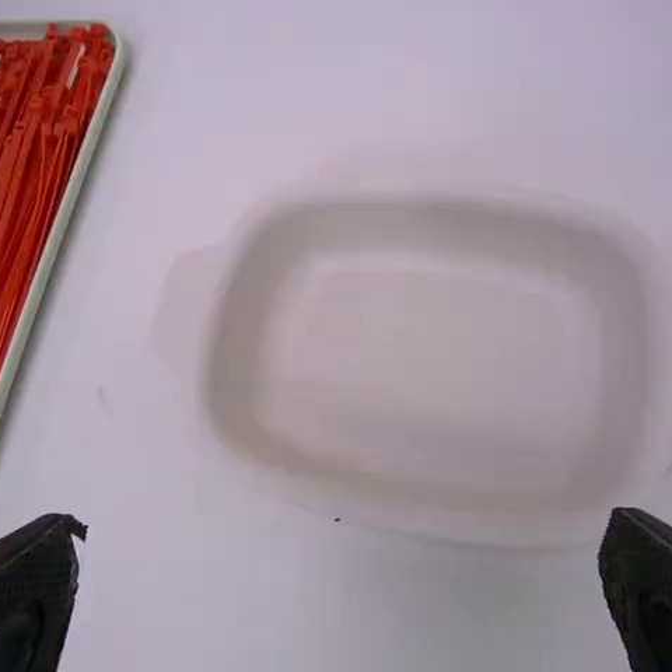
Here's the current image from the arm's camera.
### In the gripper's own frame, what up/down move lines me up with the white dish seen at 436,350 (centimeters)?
Move 4.5 cm down.

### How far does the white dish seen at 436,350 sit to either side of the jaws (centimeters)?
About 4.5 cm to the right, I think.

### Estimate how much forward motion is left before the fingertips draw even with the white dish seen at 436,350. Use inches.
Something like 6.5 in.

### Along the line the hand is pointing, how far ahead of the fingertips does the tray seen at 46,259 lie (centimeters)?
Still 23.0 cm.

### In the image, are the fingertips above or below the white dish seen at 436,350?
In the image, the fingertips are below the white dish seen at 436,350.

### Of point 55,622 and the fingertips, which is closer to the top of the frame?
The fingertips are nearer the top of the frame than point 55,622.

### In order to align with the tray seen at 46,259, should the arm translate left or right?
Confirmed: left.

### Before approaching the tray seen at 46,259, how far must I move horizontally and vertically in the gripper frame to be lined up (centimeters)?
The gripper should go 16.8 cm to the left and 2.1 cm down.

